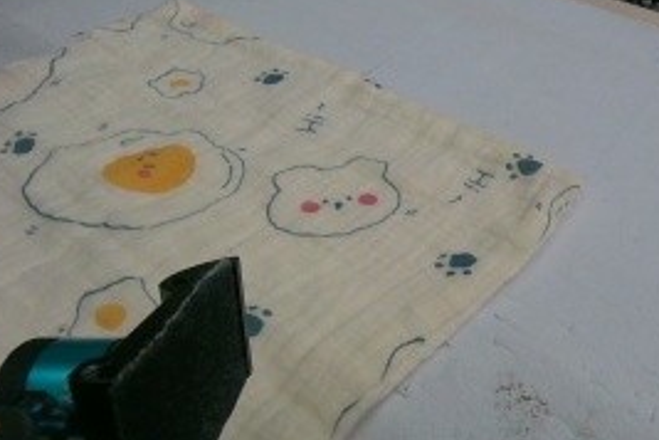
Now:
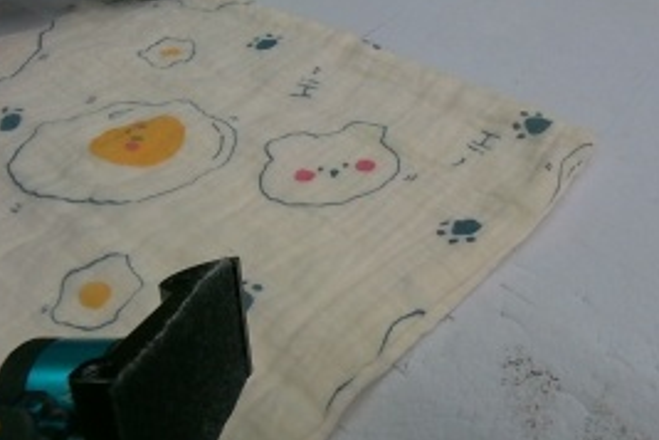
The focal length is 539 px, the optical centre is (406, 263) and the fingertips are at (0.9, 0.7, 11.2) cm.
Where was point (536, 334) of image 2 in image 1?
[526, 362]
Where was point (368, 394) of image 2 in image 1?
[372, 415]
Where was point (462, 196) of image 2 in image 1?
[459, 231]
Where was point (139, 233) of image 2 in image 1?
[153, 258]
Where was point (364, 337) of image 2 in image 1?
[368, 362]
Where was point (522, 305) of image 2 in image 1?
[513, 334]
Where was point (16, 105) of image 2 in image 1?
[29, 129]
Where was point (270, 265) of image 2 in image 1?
[278, 291]
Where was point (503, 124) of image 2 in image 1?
[497, 164]
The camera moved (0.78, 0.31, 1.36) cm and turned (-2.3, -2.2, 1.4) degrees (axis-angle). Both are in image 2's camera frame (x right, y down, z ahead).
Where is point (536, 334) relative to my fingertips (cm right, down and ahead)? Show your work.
In image 1: (526, 362)
Lens distortion: small
Without the rotation = (526, 362) rotated by (2.3, 2.2, -1.4) degrees = (549, 337)
Disparity in x = 549 − 536 = 13 px
Pixels from centre = 549 − 406 = 143 px
Depth = (focal length × move right − pixels from centre × move ahead) ÷ disparity = (539 × 0.78 − 143 × 1.36) ÷ 13 = (420.42 − 194.48) ÷ 13 = 225.94 ÷ 13 = 17.4 cm
Right of the camera = (x − centre x) × depth ÷ focal length = (536 − 406) × 17.4 ÷ 539 = 4.2 cm
Down from the camera = (y − centre y) × depth ÷ focal length = (334 − 263) × 17.4 ÷ 539 = 2.3 cm
Offset = (right, down, depth) − fingertips = (4.2, 2.3, 17.4) − (0.9, 0.7, 11.2) = (3.3, 1.6, 6.2) cm
Would closing now pinch that exact spot? no
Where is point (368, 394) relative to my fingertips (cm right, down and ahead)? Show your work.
In image 1: (372, 415)
Lens distortion: small
Without the rotation = (372, 415) rotated by (2.3, 2.2, -1.4) degrees = (396, 392)
Disparity in x = 396 − 368 = 28 px
Pixels from centre = 396 − 406 = -10 px
Depth = (focal length × move right − pixels from centre × move ahead) ÷ disparity = (539 × 0.78 − (-10) × 1.36) ÷ 28 = (420.42 − (-13.6)) ÷ 28 = 434.02 ÷ 28 = 15.5 cm
Right of the camera = (x − centre x) × depth ÷ focal length = (368 − 406) × 15.5 ÷ 539 = -1.1 cm
Down from the camera = (y − centre y) × depth ÷ focal length = (394 − 263) × 15.5 ÷ 539 = 3.8 cm
Offset = (right, down, depth) − fingertips = (-1.1, 3.8, 15.5) − (0.9, 0.7, 11.2) = (-2.0, 3.1, 4.3) cm
Would closing now pinch that exact spot? no
